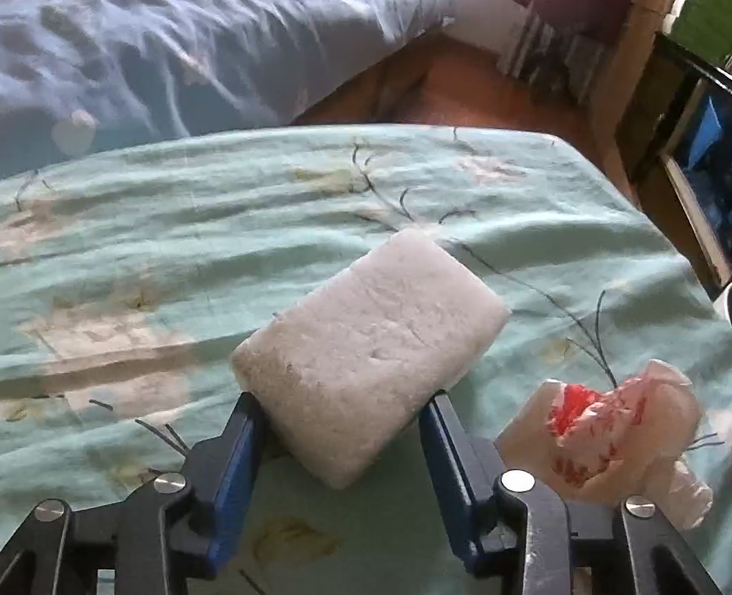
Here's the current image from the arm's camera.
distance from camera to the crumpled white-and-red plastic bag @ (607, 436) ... 9.3 centimetres
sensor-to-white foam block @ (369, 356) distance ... 11.3 centimetres
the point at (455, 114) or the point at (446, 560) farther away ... the point at (455, 114)
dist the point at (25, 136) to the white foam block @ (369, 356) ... 25.9 centimetres
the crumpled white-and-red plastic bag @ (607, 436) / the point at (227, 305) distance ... 12.4 centimetres
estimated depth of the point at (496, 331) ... 12.6 centimetres
